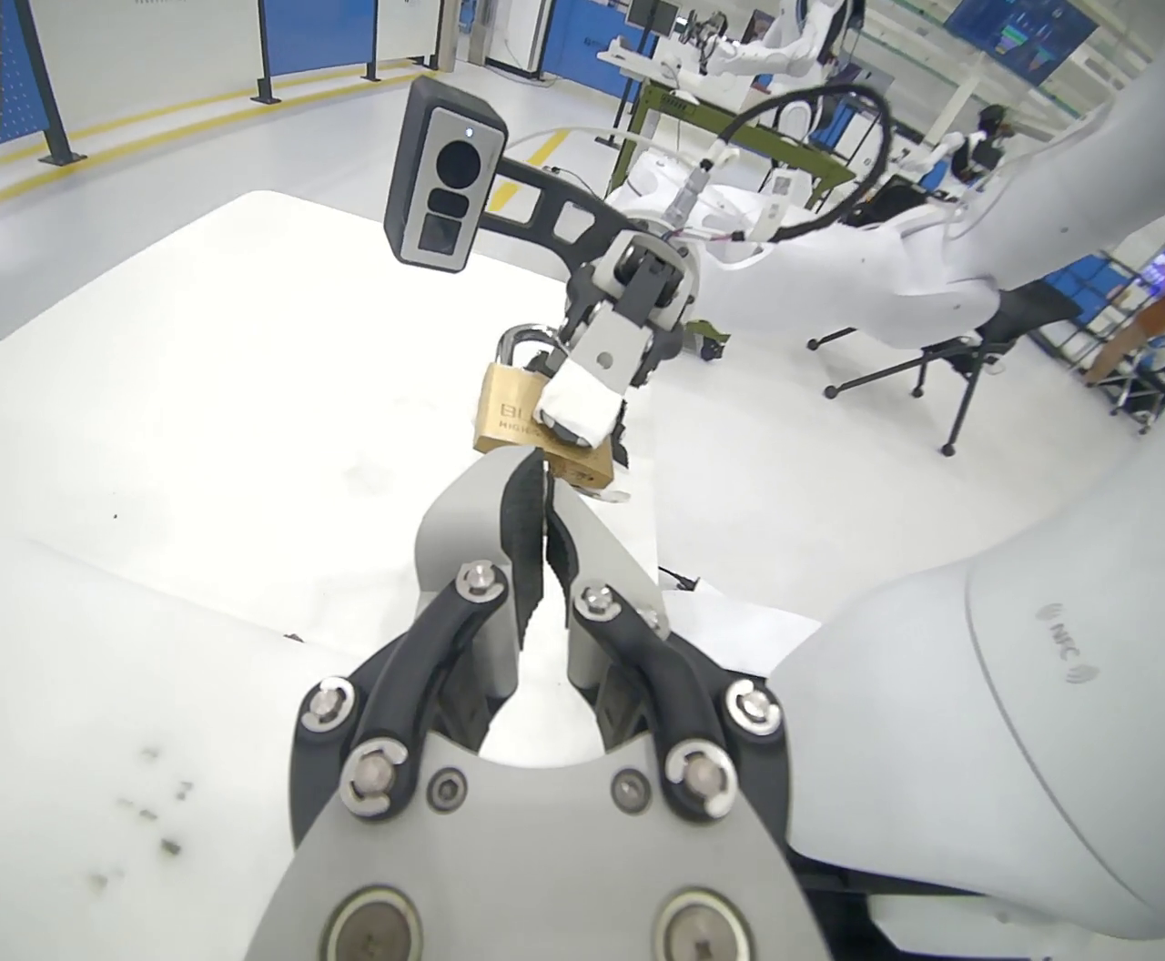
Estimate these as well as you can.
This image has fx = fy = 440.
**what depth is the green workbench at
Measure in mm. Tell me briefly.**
1374mm from the camera.

